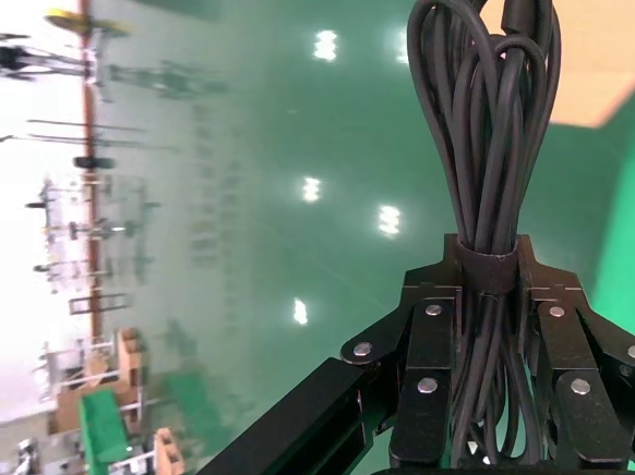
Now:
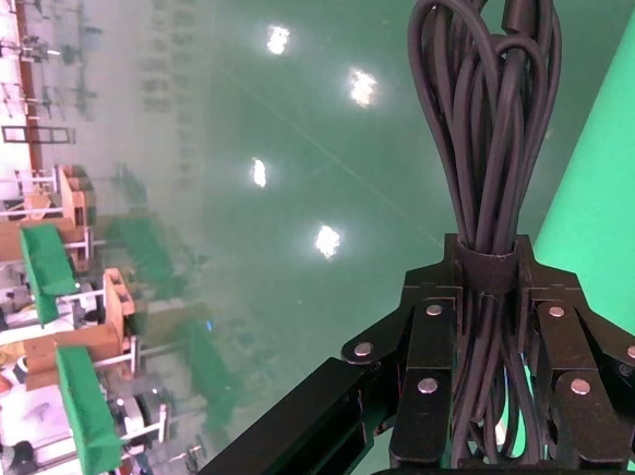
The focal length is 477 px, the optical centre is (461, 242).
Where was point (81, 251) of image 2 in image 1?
[134, 412]
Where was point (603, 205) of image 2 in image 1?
hidden
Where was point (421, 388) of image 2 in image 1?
on the gripper
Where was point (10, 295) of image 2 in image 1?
[68, 464]
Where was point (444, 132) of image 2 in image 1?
on the gripper
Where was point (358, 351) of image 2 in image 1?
on the gripper
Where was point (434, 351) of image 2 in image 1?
on the gripper
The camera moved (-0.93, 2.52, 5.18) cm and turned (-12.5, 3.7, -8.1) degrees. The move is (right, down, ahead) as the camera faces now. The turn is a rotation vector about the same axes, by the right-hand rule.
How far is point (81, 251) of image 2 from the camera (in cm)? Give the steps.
Same point in image 1: (134, 412)
Lens distortion: small
With the camera's turn undone = (134, 412) rotated by (12.5, -3.7, 8.1) degrees = (88, 258)
Disparity in x = 88 - 81 = 7 px, too small to triangulate
Depth by eye ≈ 190.6 cm
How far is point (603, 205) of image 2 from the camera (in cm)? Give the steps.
Same point in image 1: hidden, so can't triangulate
Depth by eye ≈ 39.3 cm
